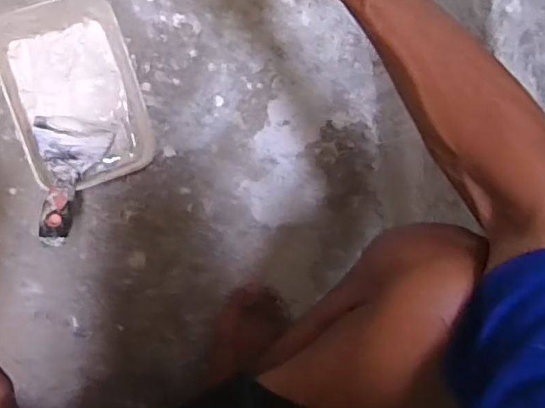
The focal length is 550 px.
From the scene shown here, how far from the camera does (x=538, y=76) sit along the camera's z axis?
524mm

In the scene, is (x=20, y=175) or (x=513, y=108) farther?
(x=20, y=175)

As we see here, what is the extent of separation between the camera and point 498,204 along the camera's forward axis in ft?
1.194

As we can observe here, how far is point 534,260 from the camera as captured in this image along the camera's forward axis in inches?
12.43

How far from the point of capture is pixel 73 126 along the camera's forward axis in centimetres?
62.4

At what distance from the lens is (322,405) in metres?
0.415

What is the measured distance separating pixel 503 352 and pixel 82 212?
0.492 m

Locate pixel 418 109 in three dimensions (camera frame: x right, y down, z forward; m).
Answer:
(0.096, -0.064, 0.392)

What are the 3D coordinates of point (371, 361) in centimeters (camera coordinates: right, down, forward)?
(6.5, 10.7, 38.5)

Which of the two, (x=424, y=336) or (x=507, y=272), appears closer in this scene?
(x=507, y=272)

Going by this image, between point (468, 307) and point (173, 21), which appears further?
point (173, 21)

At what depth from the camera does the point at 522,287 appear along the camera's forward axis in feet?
1.015

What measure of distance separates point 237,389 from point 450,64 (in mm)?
299

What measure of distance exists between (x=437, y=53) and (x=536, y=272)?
152 mm

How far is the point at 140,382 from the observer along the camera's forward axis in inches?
25.79

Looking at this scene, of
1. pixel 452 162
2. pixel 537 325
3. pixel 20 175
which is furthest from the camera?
pixel 20 175

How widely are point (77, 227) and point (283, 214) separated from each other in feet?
0.855

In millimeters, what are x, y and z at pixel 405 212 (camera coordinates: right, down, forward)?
(152, 10, 680)

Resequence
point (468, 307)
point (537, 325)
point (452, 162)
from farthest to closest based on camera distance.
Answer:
point (452, 162) > point (468, 307) > point (537, 325)

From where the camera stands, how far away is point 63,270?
25.02 inches

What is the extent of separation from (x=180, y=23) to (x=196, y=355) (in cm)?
41.4

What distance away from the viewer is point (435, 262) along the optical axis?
1.177 feet

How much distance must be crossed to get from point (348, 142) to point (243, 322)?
10.41 inches
